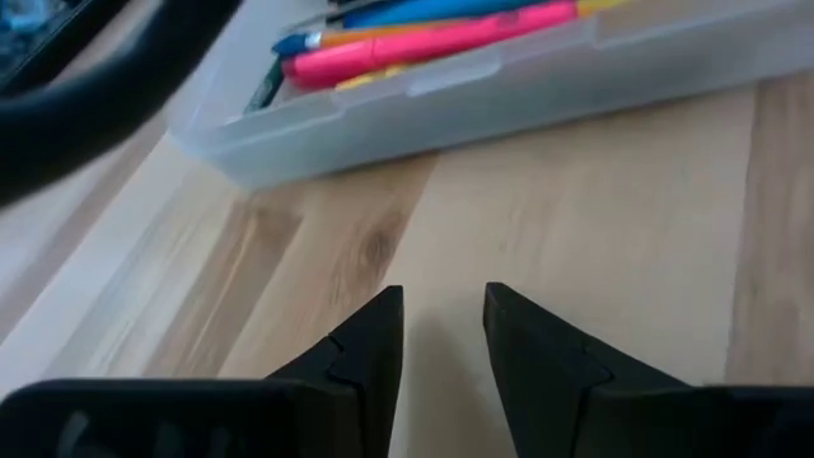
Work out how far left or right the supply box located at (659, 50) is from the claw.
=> Right: 5.3 centimetres
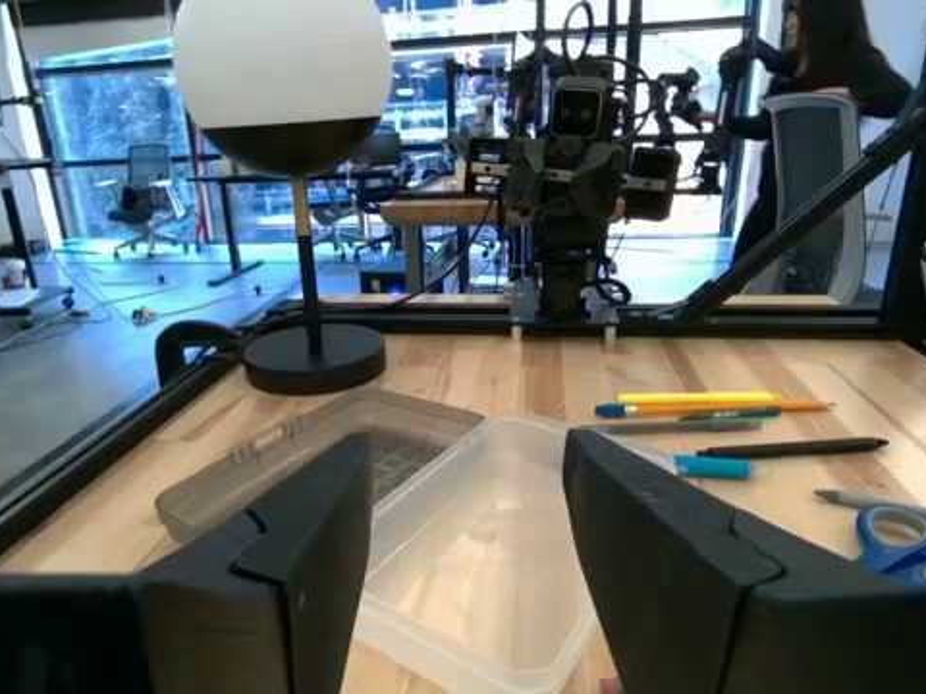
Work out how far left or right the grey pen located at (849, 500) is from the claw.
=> Right: 26.9 centimetres
